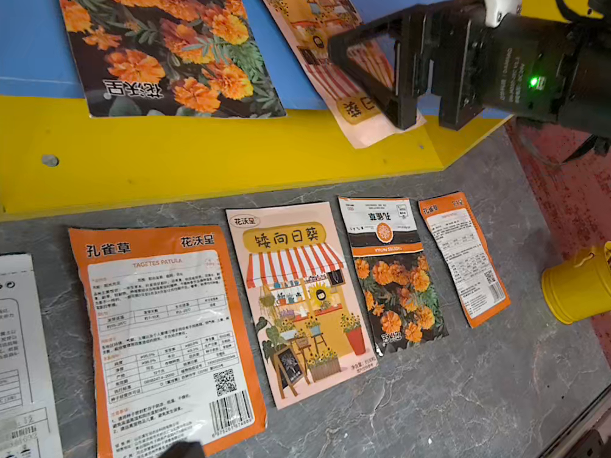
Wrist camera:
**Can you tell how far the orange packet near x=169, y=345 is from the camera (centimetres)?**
The orange packet near x=169, y=345 sits about 34.2cm away.

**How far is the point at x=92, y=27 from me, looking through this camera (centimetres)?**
25.0cm or so.

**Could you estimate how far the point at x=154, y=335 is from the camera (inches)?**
About 13.4in.

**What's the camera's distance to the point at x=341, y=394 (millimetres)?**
Approximately 388mm.

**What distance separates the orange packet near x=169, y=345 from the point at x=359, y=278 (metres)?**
~0.191m

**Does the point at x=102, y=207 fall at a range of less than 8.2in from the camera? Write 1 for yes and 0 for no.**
0

